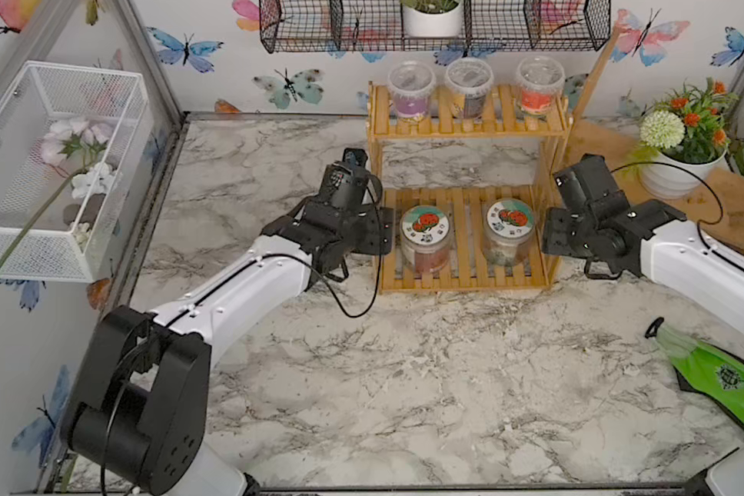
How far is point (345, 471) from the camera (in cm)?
80.4
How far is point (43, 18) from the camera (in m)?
0.817
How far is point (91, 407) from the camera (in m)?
0.454
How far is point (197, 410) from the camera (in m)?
0.466
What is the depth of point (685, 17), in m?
1.079
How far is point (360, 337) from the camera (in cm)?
92.4
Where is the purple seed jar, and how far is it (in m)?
(410, 83), 0.805 m
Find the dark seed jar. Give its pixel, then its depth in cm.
(471, 77), 81.6 cm
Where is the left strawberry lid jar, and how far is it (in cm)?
(423, 230), 92.5 cm
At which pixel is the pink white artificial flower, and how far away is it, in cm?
(69, 144), 75.6 cm
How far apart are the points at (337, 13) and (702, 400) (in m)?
0.857
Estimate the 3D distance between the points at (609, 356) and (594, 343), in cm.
2.9
